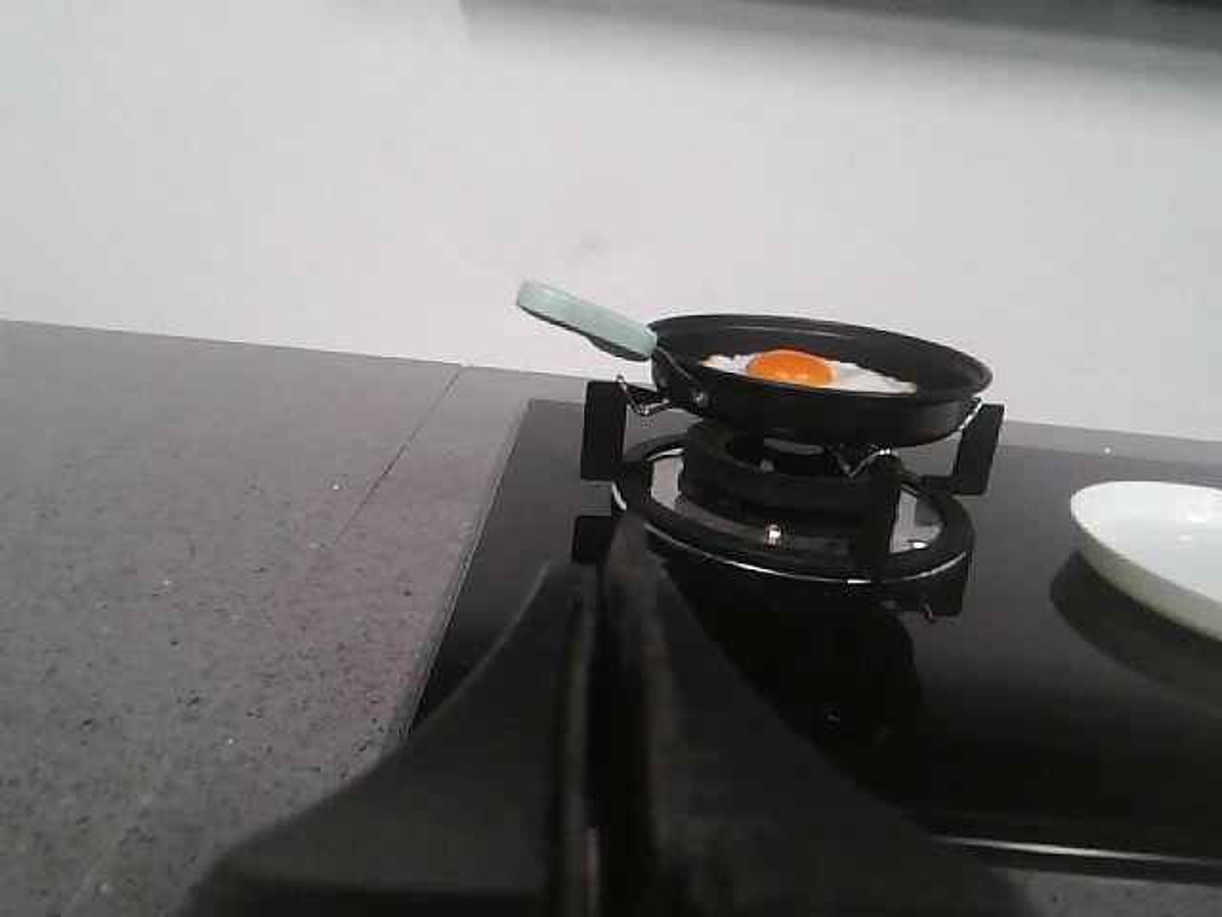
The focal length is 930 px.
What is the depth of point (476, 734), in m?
0.077
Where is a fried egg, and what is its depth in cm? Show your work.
Location: (795, 367)
Edges: (715, 355), (915, 386)
Apparent span = √((915 - 715)² + (386 - 355)²) = 202 px
True span ≈ 10.3 cm
Depth = focal length · true span / apparent span = 930 · 10.3 / 202 = 47.4 cm
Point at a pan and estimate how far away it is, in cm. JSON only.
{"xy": [745, 402], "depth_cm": 38.9}
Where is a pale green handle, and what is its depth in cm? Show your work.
Location: (613, 333)
Edges: (518, 291), (653, 350)
Apparent span = √((653 - 518)² + (350 - 291)²) = 147 px
True span ≈ 6.2 cm
Depth = focal length · true span / apparent span = 930 · 6.2 / 147 = 39.2 cm
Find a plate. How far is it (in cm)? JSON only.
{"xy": [1148, 533], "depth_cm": 48.5}
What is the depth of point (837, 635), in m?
0.360
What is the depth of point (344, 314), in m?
0.726
